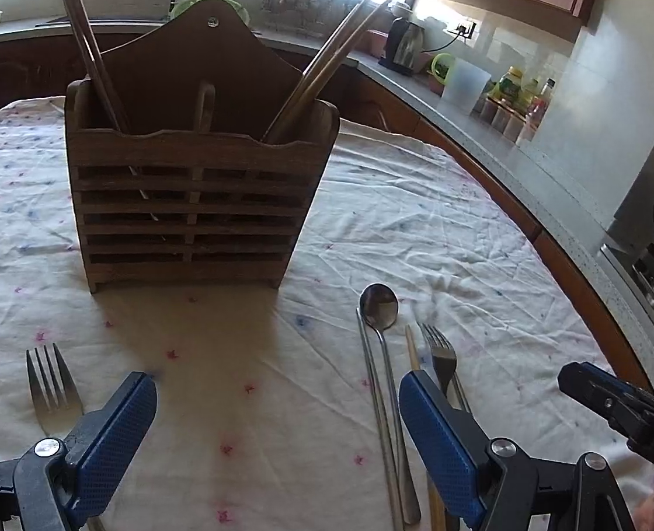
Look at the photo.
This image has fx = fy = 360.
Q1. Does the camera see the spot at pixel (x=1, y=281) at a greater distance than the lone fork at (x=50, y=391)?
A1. yep

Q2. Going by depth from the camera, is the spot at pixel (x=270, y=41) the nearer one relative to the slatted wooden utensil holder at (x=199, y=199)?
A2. nope

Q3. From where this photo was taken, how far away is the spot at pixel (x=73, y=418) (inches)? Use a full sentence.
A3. Relative to the camera, the spot at pixel (x=73, y=418) sits at a depth of 5.6 in.

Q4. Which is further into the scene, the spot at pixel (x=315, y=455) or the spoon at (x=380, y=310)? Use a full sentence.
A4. In this photo, of the spot at pixel (x=315, y=455) and the spoon at (x=380, y=310), the more distant one is the spoon at (x=380, y=310).

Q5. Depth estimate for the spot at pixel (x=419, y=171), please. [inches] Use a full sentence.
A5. The range from the camera to the spot at pixel (x=419, y=171) is 21.7 in.

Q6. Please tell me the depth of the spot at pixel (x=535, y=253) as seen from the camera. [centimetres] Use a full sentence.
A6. The z-distance from the camera to the spot at pixel (x=535, y=253) is 49.5 cm.

